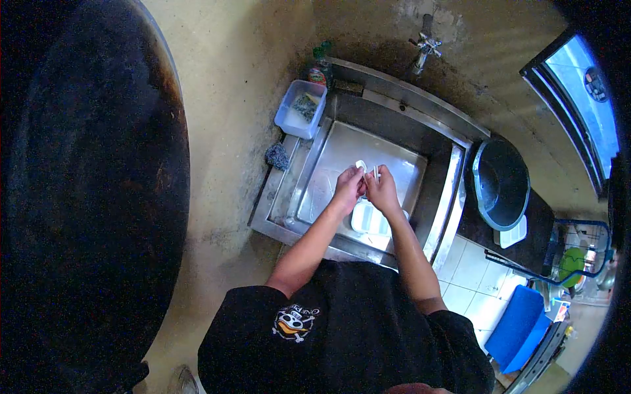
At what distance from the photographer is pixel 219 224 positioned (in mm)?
482

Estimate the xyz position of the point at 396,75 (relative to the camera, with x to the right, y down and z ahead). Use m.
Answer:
(0.265, -0.419, 0.518)

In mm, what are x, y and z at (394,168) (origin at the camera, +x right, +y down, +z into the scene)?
(352, -154, 835)

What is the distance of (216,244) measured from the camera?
49.8 centimetres

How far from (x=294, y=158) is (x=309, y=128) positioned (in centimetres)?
11.2

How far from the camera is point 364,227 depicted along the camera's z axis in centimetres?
83.6

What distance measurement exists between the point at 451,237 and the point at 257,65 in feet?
2.519

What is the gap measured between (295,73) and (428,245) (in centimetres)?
71.8

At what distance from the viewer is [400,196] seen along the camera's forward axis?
83.4cm

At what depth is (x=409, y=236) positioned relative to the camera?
1.331 feet

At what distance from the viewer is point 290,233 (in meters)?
0.616

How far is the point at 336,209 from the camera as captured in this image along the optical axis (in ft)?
1.538

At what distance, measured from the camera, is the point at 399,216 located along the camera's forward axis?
42.0 centimetres

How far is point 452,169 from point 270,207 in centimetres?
66.3

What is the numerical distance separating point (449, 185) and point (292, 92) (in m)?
0.622

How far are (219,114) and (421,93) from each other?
2.009 feet

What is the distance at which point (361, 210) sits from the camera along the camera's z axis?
2.681ft

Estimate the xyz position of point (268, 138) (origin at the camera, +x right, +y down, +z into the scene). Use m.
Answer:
(-0.139, -0.194, 0.569)
